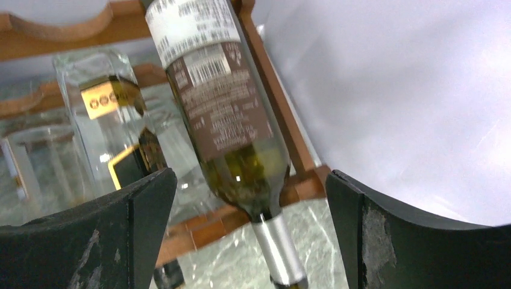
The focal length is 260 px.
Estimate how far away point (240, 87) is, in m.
0.196
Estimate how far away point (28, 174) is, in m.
0.320
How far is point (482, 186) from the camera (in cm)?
31.0
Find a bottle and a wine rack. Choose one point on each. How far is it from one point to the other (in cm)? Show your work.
Bottle: at (241, 153), depth ≈ 19.2 cm
Wine rack: at (32, 39), depth ≈ 21.0 cm
Gap in the image plane ≈ 19.4 cm
Depth gap = 21.0 − 19.2 = 1.8 cm
Distance = √(gap in the image plane² + depth gap²) = √(19.4² + 1.8²) = 19.5 cm
